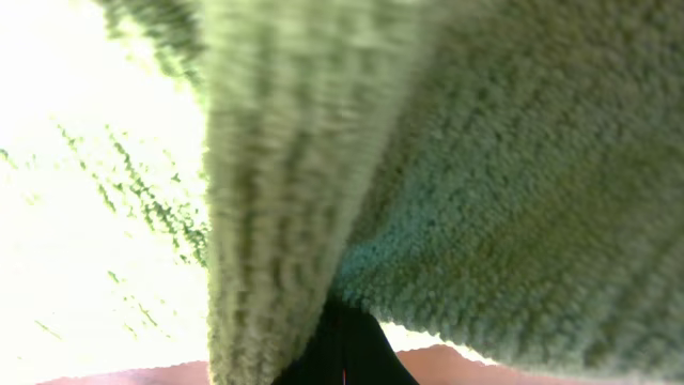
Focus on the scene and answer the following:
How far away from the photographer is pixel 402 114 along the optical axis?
0.080 m

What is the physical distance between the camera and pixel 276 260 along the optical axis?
0.084 m

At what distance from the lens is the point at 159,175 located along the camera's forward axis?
89mm

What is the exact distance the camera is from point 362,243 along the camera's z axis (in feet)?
0.309

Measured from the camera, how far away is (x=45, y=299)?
108 mm

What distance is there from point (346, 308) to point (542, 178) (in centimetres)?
5.9

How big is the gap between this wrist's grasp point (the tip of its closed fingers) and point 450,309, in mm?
32

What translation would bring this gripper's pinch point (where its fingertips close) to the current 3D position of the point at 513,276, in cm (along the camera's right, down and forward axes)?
(4.9, -1.1, 0.1)

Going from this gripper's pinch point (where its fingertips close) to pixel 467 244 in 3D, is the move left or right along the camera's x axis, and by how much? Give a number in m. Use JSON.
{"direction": "right", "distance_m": 0.036}

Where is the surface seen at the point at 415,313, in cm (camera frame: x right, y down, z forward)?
(2.2, 3.5, 9.8)

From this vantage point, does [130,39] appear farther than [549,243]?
No

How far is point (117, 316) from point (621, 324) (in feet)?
0.494

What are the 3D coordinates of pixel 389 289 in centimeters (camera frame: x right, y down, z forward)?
(1.4, 2.8, 9.8)

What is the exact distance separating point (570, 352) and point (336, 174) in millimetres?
80

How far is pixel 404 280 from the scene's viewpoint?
0.322ft

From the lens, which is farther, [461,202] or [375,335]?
[461,202]

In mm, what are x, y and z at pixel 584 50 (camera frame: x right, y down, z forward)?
(55, -31, 77)

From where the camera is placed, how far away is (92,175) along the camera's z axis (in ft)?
0.289

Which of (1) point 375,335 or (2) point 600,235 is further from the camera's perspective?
(2) point 600,235

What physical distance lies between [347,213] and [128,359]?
0.328 feet

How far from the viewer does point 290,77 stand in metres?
0.072

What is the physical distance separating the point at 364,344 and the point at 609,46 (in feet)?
0.275

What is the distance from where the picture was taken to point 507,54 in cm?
7.6

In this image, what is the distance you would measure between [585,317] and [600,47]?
0.069 metres

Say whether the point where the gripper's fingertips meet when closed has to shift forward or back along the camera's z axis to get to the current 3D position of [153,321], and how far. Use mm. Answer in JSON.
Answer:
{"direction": "forward", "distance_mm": 19}
